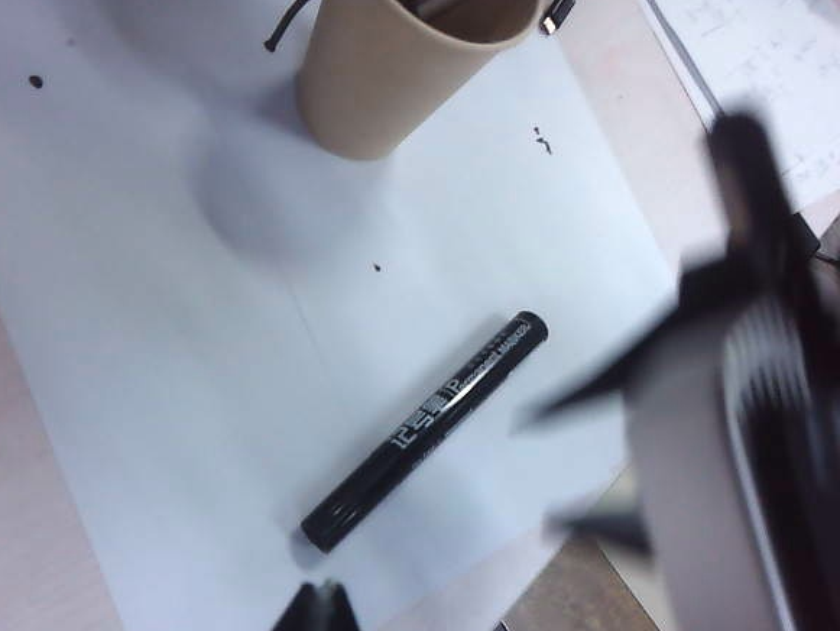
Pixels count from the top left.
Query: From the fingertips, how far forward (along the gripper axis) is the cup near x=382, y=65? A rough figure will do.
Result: Around 18 centimetres to go.
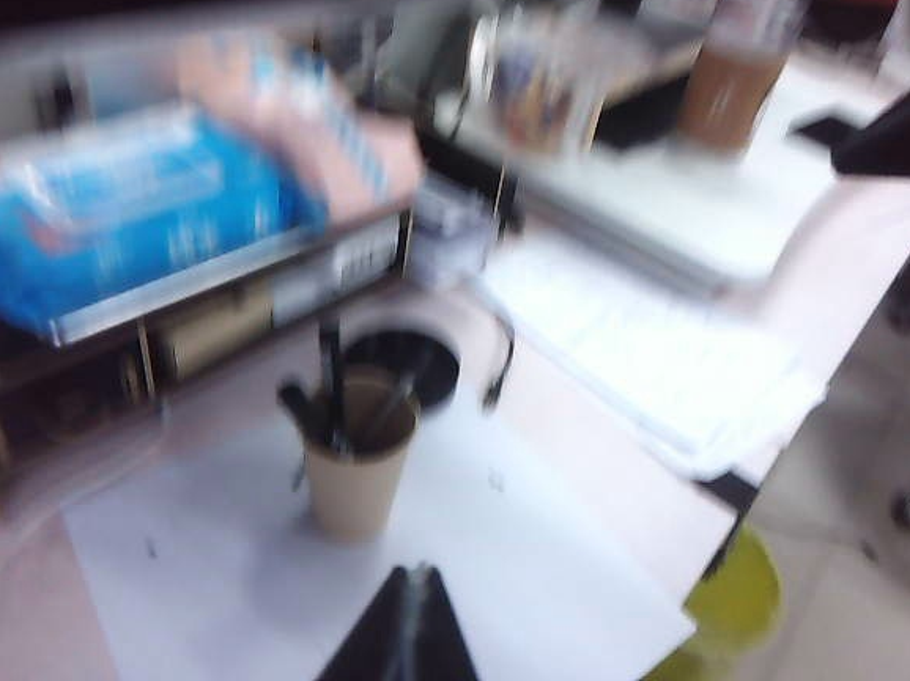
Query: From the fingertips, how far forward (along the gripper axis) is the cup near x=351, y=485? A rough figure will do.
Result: Around 26 centimetres to go.
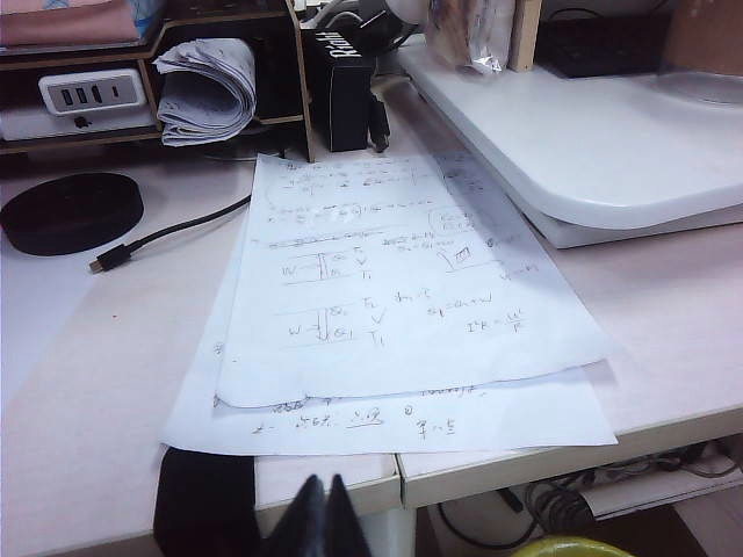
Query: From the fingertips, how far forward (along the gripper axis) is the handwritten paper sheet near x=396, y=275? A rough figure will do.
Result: Around 24 centimetres to go.
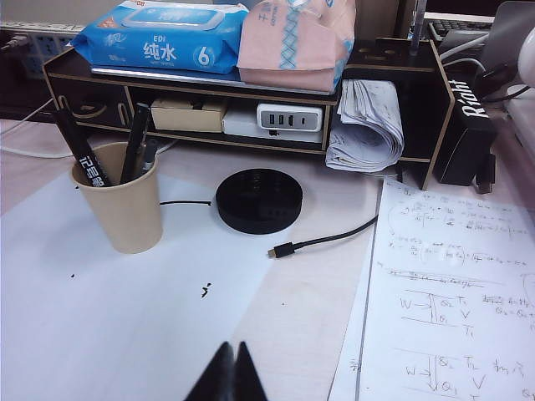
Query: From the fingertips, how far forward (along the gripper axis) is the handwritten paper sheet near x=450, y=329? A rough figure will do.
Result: Around 16 centimetres to go.
